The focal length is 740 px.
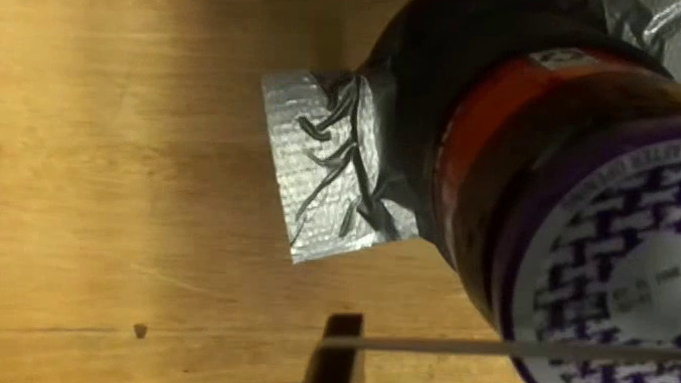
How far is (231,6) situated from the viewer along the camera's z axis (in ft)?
0.816

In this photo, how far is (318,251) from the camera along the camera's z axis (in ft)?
0.914

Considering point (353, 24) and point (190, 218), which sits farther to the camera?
point (190, 218)

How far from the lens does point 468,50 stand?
0.709ft

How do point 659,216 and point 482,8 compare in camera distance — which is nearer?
point 659,216

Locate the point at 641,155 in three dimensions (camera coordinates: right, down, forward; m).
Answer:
(0.054, -0.007, 0.129)

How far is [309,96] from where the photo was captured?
10.17 inches

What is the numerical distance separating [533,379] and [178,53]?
165mm

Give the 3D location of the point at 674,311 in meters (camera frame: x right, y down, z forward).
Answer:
(0.066, 0.023, 0.138)

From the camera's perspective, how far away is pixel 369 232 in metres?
0.276

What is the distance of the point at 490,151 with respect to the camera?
0.544ft

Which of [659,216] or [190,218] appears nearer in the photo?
[659,216]

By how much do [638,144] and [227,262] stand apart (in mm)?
181

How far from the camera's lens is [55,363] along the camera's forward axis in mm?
290

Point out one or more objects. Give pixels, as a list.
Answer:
- rubber band (431, 346)

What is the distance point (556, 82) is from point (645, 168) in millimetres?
43

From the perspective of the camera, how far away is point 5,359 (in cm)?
28.9
